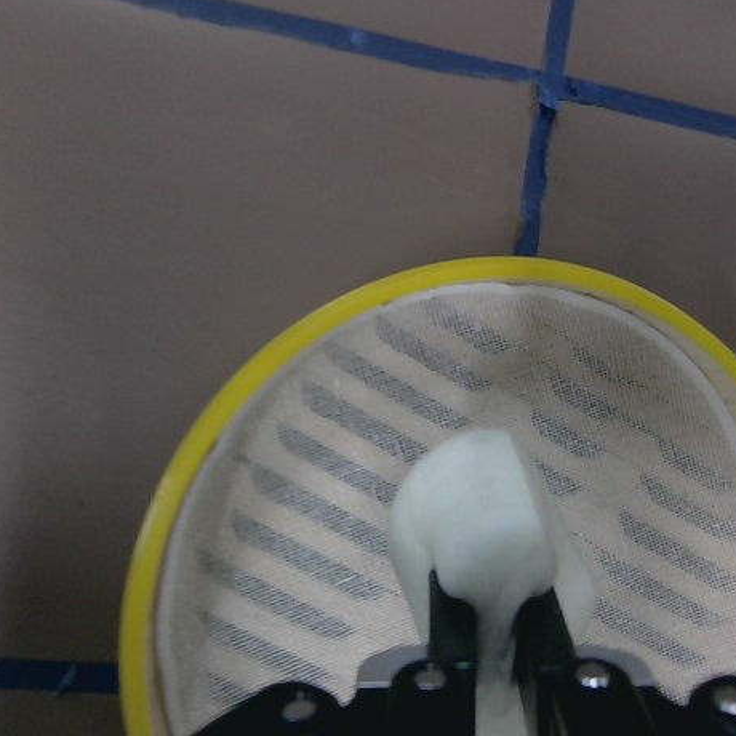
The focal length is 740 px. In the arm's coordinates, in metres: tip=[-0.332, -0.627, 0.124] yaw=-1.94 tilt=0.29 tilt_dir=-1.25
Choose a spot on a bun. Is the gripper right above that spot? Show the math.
Bun: pixel (477, 517)
Spot straight below the gripper: (485, 618)
Offset right in the picture ≈ 0.006 m
Offset up in the picture ≈ 0.017 m
Picture right, in the arm's axes = (cos(yaw), sin(yaw)) = (cos(-1.94), sin(-1.94)) = (-0.361, -0.933)
Picture up, in the arm's axes = (-sin(yaw), cos(yaw)) = (0.933, -0.361)
Move = offset right × picture right + offset up × picture up = 0.006 × (-0.361, -0.933) + 0.017 × (0.933, -0.361) = (0.014, -0.012) m
Goal = tip + move = (-0.332, -0.627) + (0.014, -0.012) = (-0.318, -0.639) m
Distance to move = √(0.014² + (-0.012)²) = 0.018 m
Lined up (within 0.02 m)? 0.018 < 0.02, so yes
